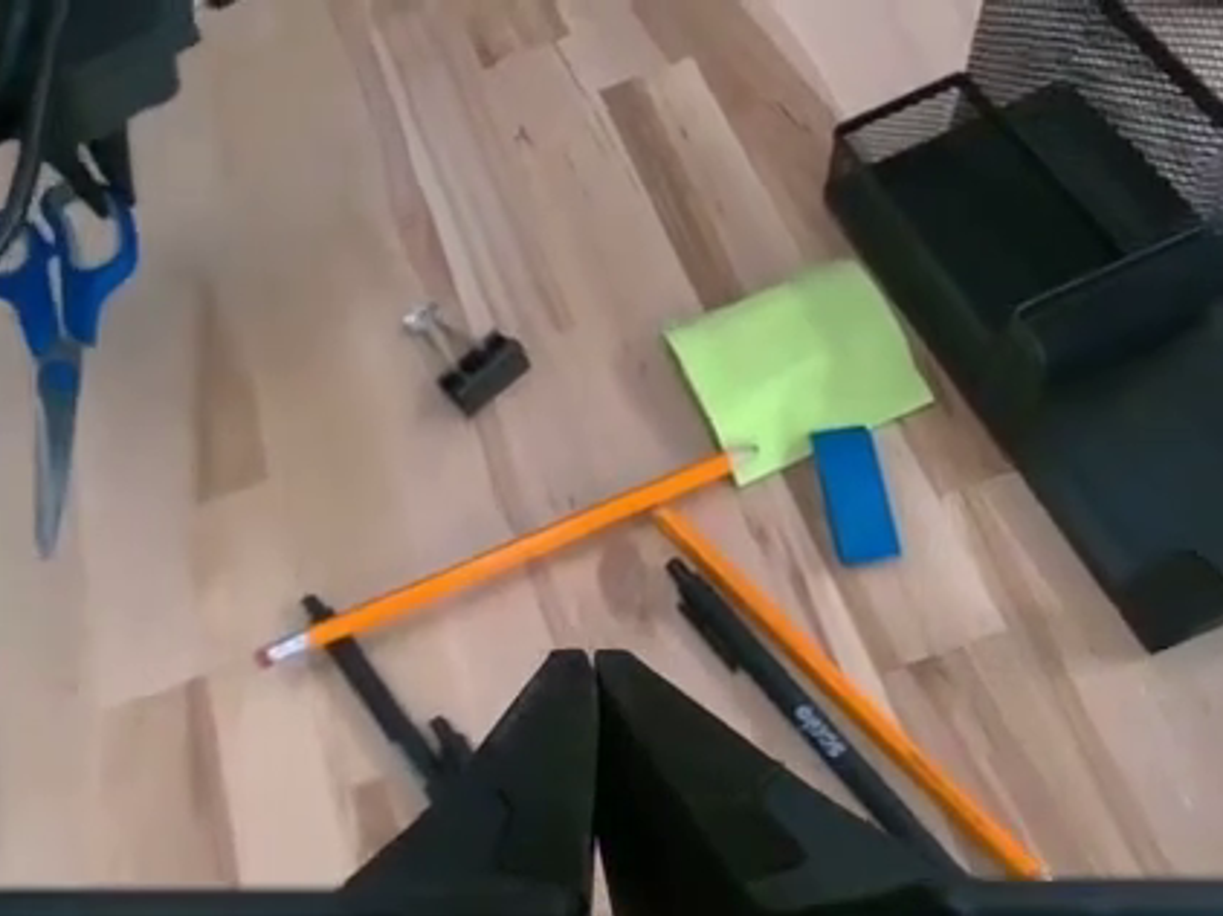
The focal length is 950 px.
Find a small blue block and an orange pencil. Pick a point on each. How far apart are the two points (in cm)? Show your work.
Small blue block: pixel (847, 459), depth ≈ 32.2 cm
Orange pencil: pixel (807, 656), depth ≈ 30.2 cm
Gap across the image ≈ 6.8 cm
Depth gap = 32.2 - 30.2 = 2.0 cm
Total distance = sqrt(gap across the image^2 + depth gap^2) = sqrt(6.8^2 + 2.0^2) = 7.1 cm
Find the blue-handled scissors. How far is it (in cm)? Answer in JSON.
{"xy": [47, 250], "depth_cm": 37.6}
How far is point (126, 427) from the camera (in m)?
0.395
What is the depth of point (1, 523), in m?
0.388
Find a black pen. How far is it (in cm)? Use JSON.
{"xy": [705, 607], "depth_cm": 31.1}
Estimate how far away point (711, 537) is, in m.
0.328
